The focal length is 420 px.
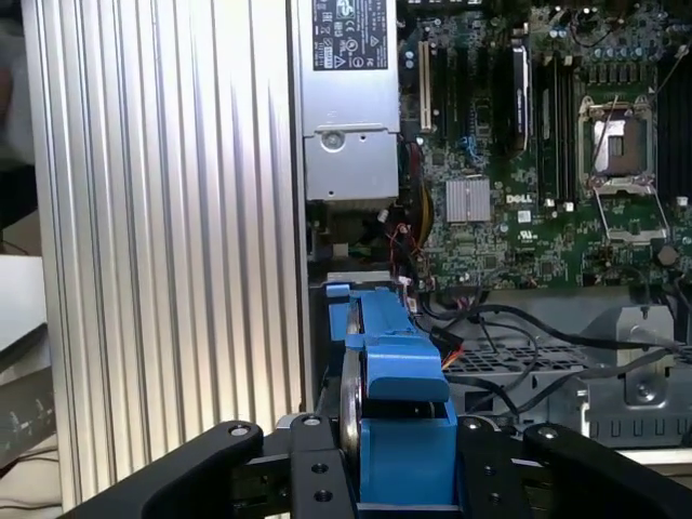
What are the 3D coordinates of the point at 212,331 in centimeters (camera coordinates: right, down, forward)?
(-14.9, 7.6, 46.5)

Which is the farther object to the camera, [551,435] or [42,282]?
[42,282]

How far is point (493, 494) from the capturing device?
77 mm

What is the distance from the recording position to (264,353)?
46.5 centimetres

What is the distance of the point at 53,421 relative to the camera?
47.6 centimetres

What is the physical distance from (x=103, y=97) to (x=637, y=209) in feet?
1.900

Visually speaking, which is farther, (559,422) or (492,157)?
(492,157)

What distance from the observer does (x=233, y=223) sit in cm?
45.8

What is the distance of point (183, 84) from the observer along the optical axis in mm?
449

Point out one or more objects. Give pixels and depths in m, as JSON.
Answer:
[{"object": "disk", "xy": [395, 369], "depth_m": 0.096}]

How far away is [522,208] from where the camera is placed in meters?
0.434

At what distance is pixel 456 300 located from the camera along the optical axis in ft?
1.426

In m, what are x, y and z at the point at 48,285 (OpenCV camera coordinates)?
(-0.333, 0.027, 0.465)

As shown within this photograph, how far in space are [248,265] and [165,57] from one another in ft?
0.779

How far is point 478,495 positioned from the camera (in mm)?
77

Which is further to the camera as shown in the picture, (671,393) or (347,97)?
(671,393)

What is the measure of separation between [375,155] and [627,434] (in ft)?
1.052

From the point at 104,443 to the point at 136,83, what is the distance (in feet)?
1.298
